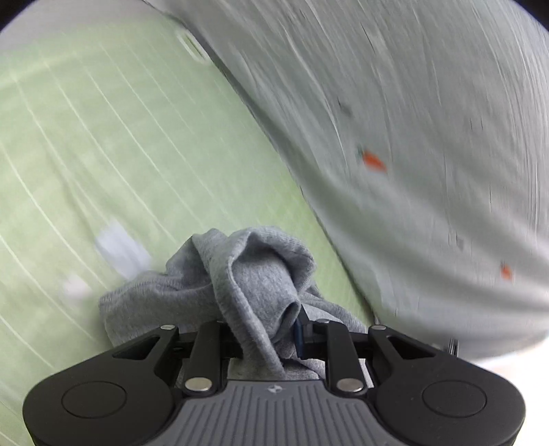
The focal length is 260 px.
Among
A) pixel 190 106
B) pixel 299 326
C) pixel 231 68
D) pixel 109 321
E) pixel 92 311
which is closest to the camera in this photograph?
pixel 299 326

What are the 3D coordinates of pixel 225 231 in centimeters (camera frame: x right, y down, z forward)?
(-6.4, -2.5, 34.5)

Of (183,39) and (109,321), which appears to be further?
(183,39)

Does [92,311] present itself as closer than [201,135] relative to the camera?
Yes

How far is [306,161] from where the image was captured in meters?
0.51

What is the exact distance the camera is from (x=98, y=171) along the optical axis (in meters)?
0.21

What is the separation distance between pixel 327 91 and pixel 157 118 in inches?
11.91

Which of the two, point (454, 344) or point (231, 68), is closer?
point (231, 68)

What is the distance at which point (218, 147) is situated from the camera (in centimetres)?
36.7

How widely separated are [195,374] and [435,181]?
0.56 meters

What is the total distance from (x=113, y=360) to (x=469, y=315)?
88.6 cm

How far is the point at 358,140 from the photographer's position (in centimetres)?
45.3

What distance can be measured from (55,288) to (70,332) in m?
0.04

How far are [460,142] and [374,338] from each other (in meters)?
0.49

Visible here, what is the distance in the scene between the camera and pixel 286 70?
382mm

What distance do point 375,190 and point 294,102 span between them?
0.820ft

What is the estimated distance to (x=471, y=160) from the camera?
376mm

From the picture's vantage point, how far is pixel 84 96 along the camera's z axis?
195 mm

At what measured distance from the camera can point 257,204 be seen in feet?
1.36

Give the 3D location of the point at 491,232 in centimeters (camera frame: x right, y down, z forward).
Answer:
(53.6, -4.3, 45.9)

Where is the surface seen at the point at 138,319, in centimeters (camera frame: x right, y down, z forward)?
(-8.8, 4.6, 14.7)

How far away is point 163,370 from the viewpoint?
70 mm

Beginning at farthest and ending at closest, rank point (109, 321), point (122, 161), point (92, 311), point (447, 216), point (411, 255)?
1. point (411, 255)
2. point (447, 216)
3. point (122, 161)
4. point (92, 311)
5. point (109, 321)
